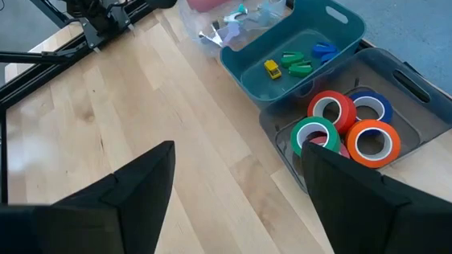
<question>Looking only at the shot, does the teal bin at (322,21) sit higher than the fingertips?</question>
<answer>Yes</answer>
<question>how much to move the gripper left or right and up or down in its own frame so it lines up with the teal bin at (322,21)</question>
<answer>17.5 cm right and 3.8 cm up</answer>
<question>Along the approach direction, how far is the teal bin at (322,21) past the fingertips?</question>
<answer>Approximately 39.2 cm</answer>
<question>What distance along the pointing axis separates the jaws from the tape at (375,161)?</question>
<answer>Approximately 19.0 cm</answer>
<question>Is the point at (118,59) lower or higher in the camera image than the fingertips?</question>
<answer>Higher</answer>
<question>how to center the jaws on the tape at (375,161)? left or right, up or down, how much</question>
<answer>19.0 cm right and 12.3 cm down</answer>
